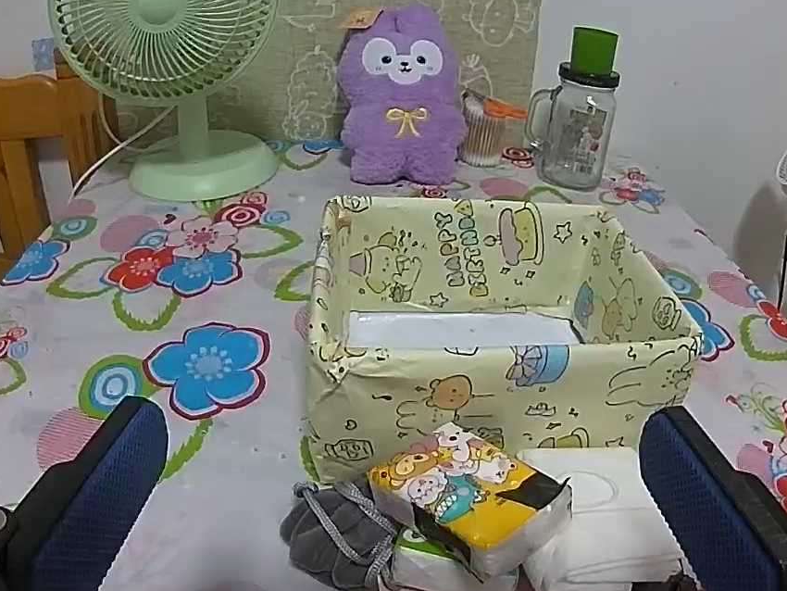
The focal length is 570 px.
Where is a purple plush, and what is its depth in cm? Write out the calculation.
Position in the image: (400, 97)
Opposite edges: (344, 100), (459, 91)
Apparent size = √((459 - 344)² + (100 - 91)²) = 115 px
Actual size ≈ 12.9 cm
Depth = focal length × actual size / apparent size = 570 × 12.9 / 115 = 63.9 cm
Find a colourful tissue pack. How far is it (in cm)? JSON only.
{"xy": [469, 496], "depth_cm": 20.2}
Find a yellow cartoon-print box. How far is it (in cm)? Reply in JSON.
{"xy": [469, 380], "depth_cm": 24.0}
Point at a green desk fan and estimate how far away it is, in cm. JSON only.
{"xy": [168, 28], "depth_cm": 43.6}
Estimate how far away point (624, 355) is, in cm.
24.6
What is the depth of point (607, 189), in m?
0.657
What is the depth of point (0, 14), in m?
0.585
